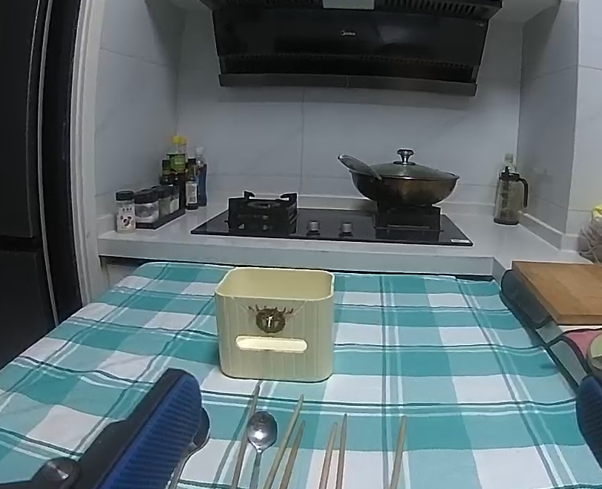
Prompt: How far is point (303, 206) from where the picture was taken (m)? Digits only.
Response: 1.65

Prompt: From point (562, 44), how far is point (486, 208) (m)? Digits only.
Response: 0.69

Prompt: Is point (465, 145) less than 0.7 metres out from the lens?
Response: No

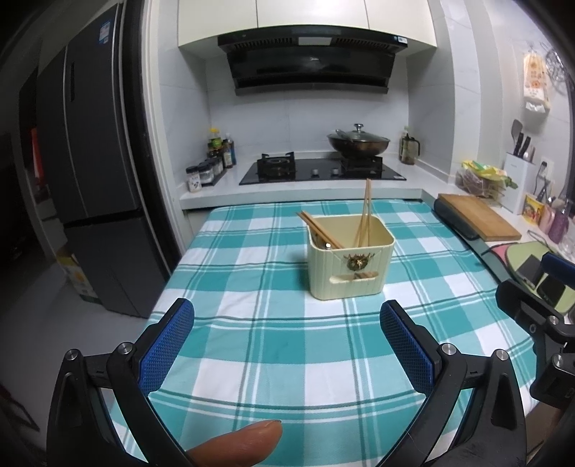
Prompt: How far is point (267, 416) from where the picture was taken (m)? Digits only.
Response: 0.24

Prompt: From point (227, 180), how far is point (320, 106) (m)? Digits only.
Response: 0.72

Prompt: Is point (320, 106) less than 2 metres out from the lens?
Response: Yes

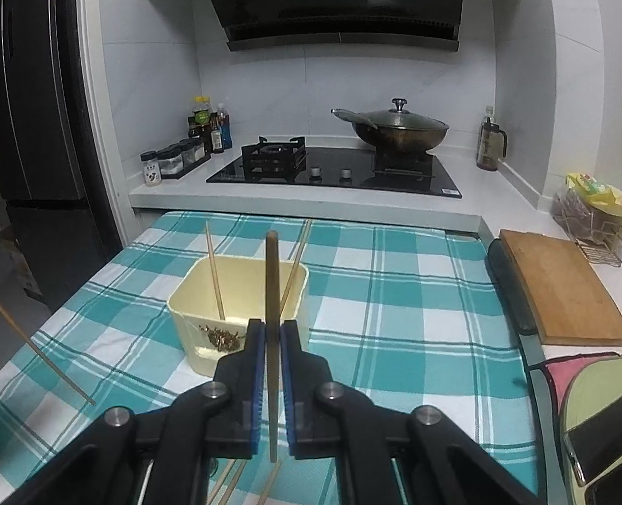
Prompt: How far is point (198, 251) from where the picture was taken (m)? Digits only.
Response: 0.68

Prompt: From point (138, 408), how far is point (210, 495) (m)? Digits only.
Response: 0.17

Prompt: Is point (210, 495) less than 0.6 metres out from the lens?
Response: Yes

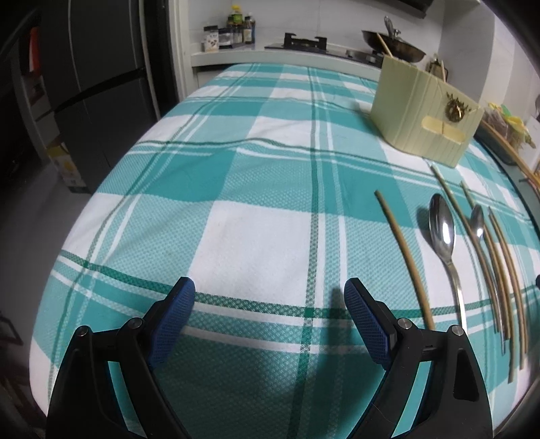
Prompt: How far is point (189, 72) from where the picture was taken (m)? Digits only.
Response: 0.55

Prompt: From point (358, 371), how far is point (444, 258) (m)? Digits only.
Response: 0.13

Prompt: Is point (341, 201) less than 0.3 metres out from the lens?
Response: Yes

